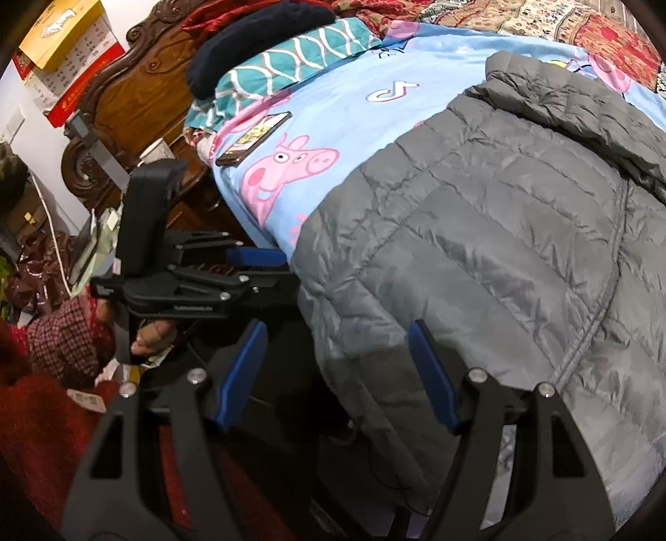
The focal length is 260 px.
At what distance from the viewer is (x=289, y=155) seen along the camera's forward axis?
34.8cm

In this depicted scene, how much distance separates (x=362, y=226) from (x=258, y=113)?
1.625 feet

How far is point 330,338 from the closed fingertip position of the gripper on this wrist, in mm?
64

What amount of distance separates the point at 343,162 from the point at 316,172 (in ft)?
0.108

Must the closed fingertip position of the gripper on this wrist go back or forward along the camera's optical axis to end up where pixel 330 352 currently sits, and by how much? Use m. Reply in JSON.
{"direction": "forward", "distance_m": 0.061}

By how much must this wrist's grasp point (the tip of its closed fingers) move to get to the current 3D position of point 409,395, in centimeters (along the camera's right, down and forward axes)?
(4.2, 3.9, 0.2)

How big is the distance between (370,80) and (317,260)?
1.481ft

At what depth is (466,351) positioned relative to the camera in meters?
0.120

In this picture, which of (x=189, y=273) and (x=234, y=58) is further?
(x=234, y=58)

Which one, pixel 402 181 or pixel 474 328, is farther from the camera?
pixel 402 181

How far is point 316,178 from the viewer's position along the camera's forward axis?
27.8 cm

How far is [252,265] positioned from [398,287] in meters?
0.157

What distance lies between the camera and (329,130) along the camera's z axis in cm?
35.1

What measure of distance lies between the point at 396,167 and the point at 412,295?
0.119 m

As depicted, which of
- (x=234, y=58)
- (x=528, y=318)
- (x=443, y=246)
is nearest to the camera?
(x=528, y=318)

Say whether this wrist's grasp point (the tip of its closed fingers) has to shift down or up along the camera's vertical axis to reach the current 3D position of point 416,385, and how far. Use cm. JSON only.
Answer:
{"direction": "down", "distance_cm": 3.2}

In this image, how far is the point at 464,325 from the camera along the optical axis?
0.419 ft

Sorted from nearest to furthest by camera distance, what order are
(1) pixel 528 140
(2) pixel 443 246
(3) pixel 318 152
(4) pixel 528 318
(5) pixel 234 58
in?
(4) pixel 528 318 → (2) pixel 443 246 → (1) pixel 528 140 → (3) pixel 318 152 → (5) pixel 234 58

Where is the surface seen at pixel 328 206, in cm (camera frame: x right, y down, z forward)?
(-0.6, -5.0, 21.8)

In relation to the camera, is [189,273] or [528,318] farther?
[189,273]

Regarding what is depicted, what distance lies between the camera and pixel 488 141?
0.207 m

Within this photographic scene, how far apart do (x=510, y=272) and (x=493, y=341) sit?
45mm

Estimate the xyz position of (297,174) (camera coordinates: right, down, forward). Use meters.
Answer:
(-0.047, -0.109, 0.297)

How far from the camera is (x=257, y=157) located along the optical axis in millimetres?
377

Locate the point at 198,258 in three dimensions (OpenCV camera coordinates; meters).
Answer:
(-0.131, -0.005, 0.221)

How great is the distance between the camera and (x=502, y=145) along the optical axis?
198mm

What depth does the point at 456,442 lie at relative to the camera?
10.4 cm
